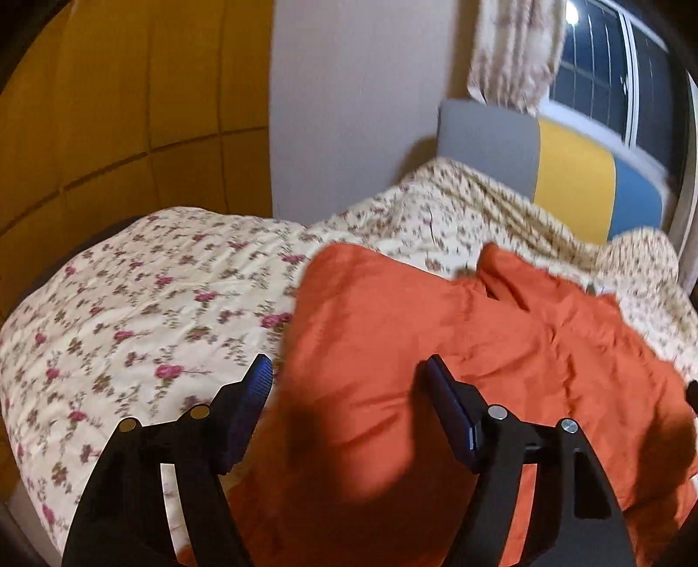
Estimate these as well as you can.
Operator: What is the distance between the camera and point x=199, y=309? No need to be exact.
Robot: around 26 cm
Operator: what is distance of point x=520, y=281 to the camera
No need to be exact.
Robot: around 23 cm
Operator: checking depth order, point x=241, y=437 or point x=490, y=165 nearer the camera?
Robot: point x=241, y=437
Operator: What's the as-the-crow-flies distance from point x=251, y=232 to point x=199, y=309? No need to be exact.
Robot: around 18 cm
